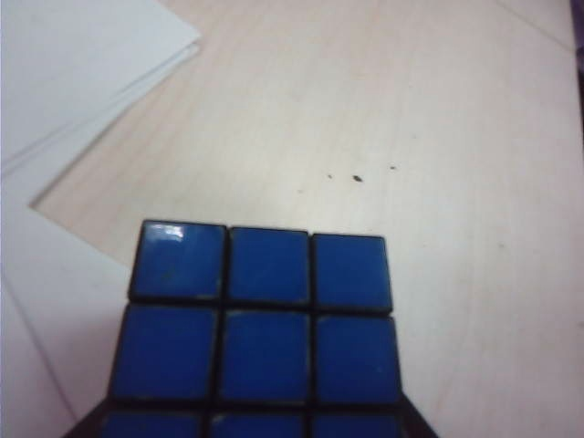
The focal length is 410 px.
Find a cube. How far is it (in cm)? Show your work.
Pixel: (266, 342)
Endpoints: (223, 355), (307, 357)
Span in the image = sqrt((307 - 223)^2 + (357 - 355)^2) = 84 px
Actual span ≈ 1.6 cm
Distance = focal length * actual span / span in the image = 410 * 1.6 / 84 = 7.8 cm
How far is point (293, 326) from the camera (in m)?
0.084
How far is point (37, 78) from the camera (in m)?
0.154
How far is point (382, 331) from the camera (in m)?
0.086
